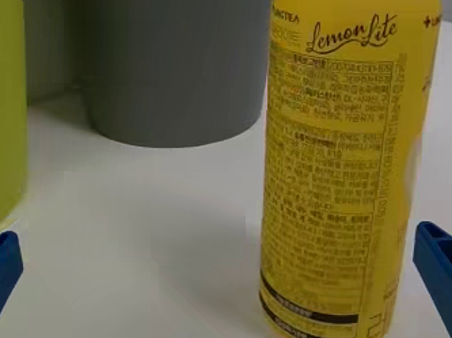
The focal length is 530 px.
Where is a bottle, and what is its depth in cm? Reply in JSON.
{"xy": [353, 35], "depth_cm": 17.8}
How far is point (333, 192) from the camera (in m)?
0.200
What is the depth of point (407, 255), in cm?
29.7
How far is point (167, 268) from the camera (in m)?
0.290
